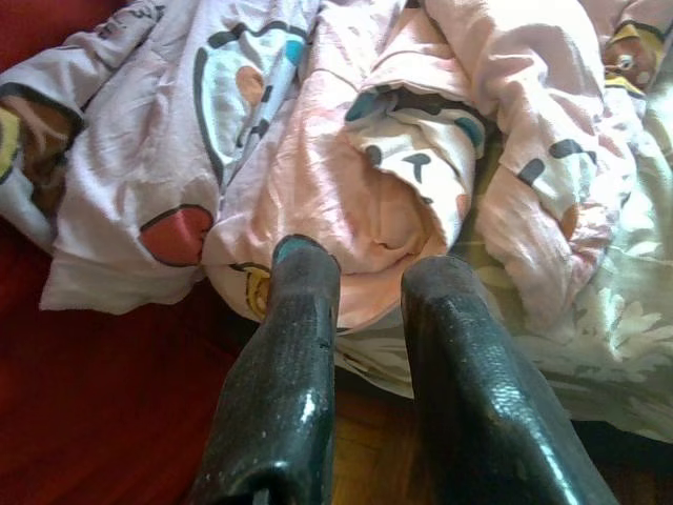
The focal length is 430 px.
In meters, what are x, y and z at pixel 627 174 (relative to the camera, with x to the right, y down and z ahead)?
(0.212, -0.058, 0.303)

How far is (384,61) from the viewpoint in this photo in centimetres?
34.5

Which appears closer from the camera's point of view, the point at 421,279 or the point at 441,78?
the point at 421,279

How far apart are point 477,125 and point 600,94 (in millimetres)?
99

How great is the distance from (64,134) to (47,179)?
40mm

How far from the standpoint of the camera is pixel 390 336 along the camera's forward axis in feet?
1.243

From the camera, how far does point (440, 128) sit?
31.1 cm

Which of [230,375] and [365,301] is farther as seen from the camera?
[365,301]

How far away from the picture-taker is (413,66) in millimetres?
323

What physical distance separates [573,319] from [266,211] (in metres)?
0.242

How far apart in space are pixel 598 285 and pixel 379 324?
6.68 inches

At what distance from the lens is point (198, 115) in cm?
33.7

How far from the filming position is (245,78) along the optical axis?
0.362m

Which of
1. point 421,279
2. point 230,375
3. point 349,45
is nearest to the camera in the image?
point 230,375

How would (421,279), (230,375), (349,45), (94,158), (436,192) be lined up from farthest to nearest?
(349,45) > (94,158) > (436,192) > (421,279) > (230,375)

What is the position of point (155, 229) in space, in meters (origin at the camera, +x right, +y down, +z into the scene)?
(-0.141, -0.018, 0.330)

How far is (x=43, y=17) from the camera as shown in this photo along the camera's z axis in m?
0.326

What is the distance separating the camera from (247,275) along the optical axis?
34.5 centimetres

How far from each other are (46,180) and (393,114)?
0.283 meters

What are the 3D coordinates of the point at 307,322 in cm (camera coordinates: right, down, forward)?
(-0.4, 1.1, 6.7)

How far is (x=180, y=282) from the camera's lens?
0.381 m

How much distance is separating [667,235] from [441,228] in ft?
0.578

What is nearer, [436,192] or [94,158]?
[436,192]
